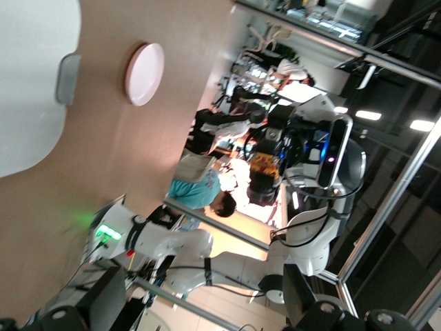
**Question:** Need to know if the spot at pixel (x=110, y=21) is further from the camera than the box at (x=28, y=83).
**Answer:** Yes.

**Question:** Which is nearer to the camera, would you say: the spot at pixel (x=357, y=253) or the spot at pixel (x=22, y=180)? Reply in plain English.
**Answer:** Of the spot at pixel (x=22, y=180) and the spot at pixel (x=357, y=253), the one nearer the lens is the spot at pixel (x=22, y=180).

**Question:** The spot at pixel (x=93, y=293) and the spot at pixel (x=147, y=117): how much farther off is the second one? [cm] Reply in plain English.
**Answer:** The front-to-back separation from the spot at pixel (x=93, y=293) back to the spot at pixel (x=147, y=117) is 79.7 cm.

